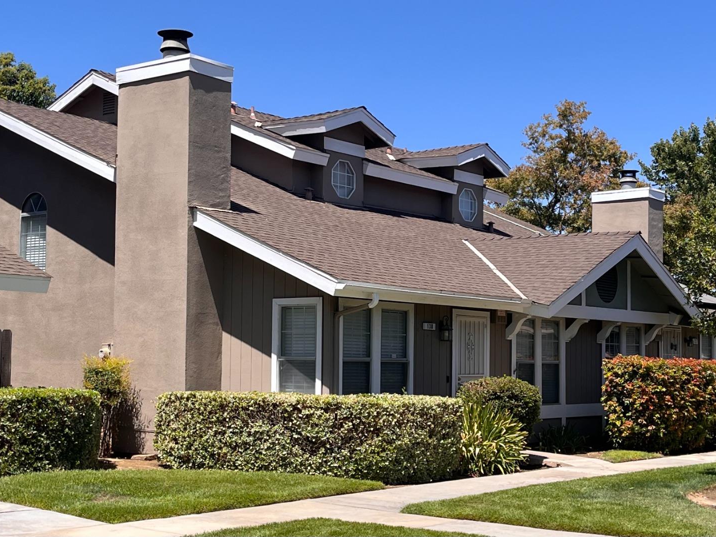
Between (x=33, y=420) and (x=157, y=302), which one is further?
(x=157, y=302)

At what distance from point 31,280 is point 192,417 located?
326 centimetres

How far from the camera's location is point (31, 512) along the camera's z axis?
943cm

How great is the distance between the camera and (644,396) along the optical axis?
16.1 m

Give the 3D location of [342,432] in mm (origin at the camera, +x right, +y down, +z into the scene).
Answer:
(-193, 2103, 12259)

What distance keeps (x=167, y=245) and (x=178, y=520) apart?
6317mm

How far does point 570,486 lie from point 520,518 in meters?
2.54

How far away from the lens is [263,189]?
18.2 meters

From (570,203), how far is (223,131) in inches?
997

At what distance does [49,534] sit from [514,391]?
8.38m

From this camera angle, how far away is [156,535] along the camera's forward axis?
27.7 feet

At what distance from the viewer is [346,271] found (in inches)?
548

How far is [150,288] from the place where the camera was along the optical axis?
1497cm

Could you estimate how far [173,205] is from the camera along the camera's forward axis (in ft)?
48.5

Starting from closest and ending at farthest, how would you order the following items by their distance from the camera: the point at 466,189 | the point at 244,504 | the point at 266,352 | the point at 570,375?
the point at 244,504
the point at 266,352
the point at 570,375
the point at 466,189

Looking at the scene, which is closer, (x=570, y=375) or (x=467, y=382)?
(x=467, y=382)

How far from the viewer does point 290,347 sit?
14.3 meters

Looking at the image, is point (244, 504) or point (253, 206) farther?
point (253, 206)

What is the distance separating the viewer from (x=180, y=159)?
14.8m

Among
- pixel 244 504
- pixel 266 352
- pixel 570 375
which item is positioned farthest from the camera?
pixel 570 375

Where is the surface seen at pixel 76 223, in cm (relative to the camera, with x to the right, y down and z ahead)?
(-489, -77, 1657)

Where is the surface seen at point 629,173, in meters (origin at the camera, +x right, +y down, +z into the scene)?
(6.78, -2.36, 23.81)

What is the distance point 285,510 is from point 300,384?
427 cm
